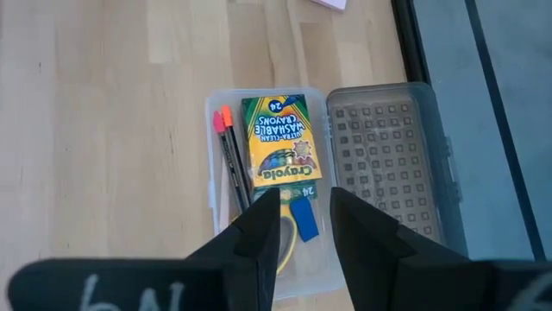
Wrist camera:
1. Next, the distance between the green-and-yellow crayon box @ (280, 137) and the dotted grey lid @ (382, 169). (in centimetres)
14.2 centimetres
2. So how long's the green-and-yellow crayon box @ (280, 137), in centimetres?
9.7 centimetres
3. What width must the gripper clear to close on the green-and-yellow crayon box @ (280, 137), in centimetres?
6.9 centimetres
